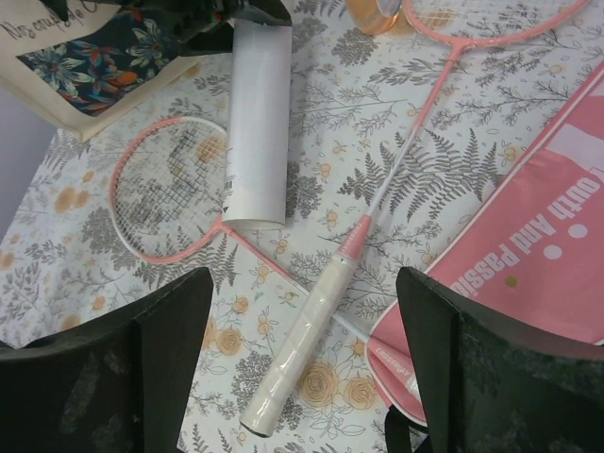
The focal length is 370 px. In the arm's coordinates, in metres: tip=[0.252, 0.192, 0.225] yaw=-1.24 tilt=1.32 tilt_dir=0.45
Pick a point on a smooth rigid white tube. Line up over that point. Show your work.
Smooth rigid white tube: at (260, 75)
Spot straight below the gripper: (405, 340)
Offset right in the picture ~ -0.099 m
Offset up in the picture ~ 0.261 m
Picture right, in the arm's axes = (cos(yaw), sin(yaw)) = (cos(-1.24), sin(-1.24)) = (0.325, -0.946)
Picture up, in the arm's axes = (-sin(yaw), cos(yaw)) = (0.946, 0.325)
Move = offset right * picture right + offset up * picture up = -0.099 * (0.325, -0.946) + 0.261 * (0.946, 0.325) = (0.215, 0.178) m
Target = tip + move = (0.252, 0.192) + (0.215, 0.178) = (0.467, 0.370) m
Distance to move = sqrt(0.215**2 + 0.178**2) = 0.279 m
Lined up before the move (within 0.02 m)? 0.279 >= 0.02, so no
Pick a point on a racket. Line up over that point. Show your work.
Racket: at (460, 24)
Spot straight below the gripper: (405, 340)
Offset right in the picture ~ 0.101 m
Offset up in the picture ~ 0.329 m
Picture right, in the arm's axes = (cos(yaw), sin(yaw)) = (cos(-1.24), sin(-1.24)) = (0.325, -0.946)
Picture up, in the arm's axes = (-sin(yaw), cos(yaw)) = (0.946, 0.325)
Move = offset right * picture right + offset up * picture up = 0.101 * (0.325, -0.946) + 0.329 * (0.946, 0.325) = (0.344, 0.011) m
Target = tip + move = (0.252, 0.192) + (0.344, 0.011) = (0.596, 0.203) m
Distance to move = sqrt(0.344**2 + 0.011**2) = 0.344 m
Lined up before the move (within 0.02 m)? 0.344 >= 0.02, so no
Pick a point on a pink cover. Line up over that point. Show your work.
Pink cover: at (527, 255)
Spot straight below the gripper: (405, 340)
Offset right in the picture ~ 0.106 m
Offset up in the picture ~ 0.056 m
Picture right, in the arm's axes = (cos(yaw), sin(yaw)) = (cos(-1.24), sin(-1.24)) = (0.325, -0.946)
Picture up, in the arm's axes = (-sin(yaw), cos(yaw)) = (0.946, 0.325)
Move = offset right * picture right + offset up * picture up = 0.106 * (0.325, -0.946) + 0.056 * (0.946, 0.325) = (0.087, -0.082) m
Target = tip + move = (0.252, 0.192) + (0.087, -0.082) = (0.339, 0.110) m
Distance to move = sqrt(0.087**2 + (-0.082)**2) = 0.120 m
Lined up before the move (within 0.02 m)? 0.120 >= 0.02, so no
